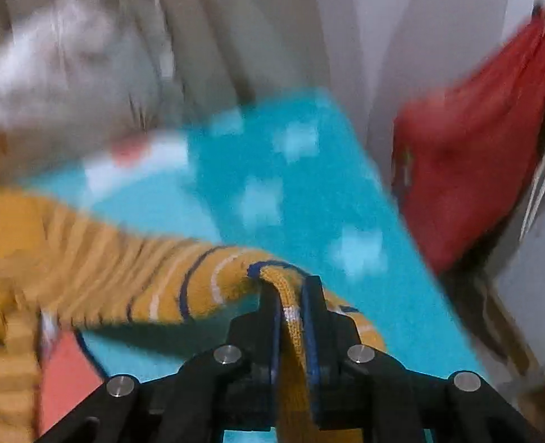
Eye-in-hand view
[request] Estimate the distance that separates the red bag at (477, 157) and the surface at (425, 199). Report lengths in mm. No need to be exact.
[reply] 113
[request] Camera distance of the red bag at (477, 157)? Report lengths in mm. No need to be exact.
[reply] 437
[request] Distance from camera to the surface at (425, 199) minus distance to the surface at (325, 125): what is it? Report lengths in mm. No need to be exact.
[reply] 99
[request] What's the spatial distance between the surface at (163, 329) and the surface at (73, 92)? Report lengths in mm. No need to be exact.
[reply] 309
